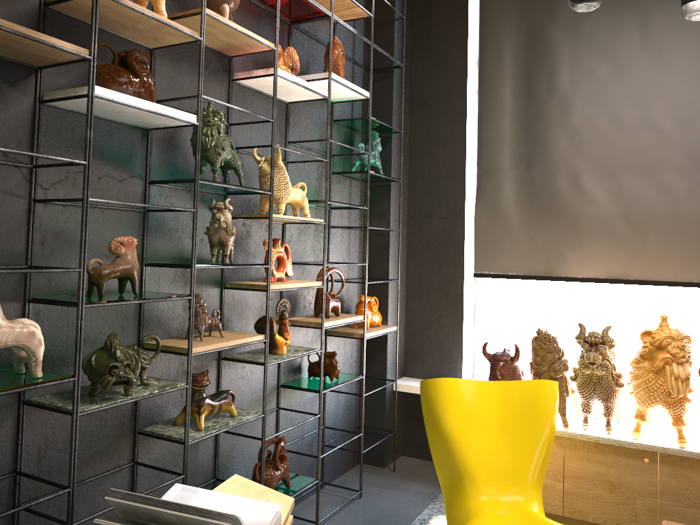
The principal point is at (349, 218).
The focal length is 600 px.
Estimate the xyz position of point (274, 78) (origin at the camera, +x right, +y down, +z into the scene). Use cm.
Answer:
(-35, -65, 281)

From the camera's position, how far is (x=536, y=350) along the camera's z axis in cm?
331

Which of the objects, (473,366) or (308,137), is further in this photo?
(473,366)

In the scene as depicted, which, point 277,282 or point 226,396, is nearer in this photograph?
point 226,396

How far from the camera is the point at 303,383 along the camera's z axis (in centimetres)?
336

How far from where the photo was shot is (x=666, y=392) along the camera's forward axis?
9.84ft

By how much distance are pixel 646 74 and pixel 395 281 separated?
6.83ft

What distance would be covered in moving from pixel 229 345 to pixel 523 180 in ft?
7.88

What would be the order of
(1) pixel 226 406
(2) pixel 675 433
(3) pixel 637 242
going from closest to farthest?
(1) pixel 226 406
(2) pixel 675 433
(3) pixel 637 242

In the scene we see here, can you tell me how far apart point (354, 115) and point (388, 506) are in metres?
2.44

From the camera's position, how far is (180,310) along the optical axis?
2650 mm

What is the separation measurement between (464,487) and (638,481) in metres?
1.07

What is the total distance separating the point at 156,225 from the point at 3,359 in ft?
2.55

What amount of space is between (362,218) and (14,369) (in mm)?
2630

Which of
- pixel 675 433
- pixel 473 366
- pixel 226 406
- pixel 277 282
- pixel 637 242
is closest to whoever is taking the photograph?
pixel 226 406

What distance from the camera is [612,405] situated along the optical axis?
3204 mm

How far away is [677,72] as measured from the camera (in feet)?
12.0

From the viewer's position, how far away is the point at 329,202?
128 inches

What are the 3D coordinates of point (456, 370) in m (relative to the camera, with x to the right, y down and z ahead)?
(0.74, 1.05, 4.19)

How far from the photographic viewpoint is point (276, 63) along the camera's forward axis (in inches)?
111

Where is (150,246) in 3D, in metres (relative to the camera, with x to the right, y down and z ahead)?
(-0.82, 0.11, 2.50)

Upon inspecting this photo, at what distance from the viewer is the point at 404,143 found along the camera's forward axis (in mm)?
4386

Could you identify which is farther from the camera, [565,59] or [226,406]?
[565,59]
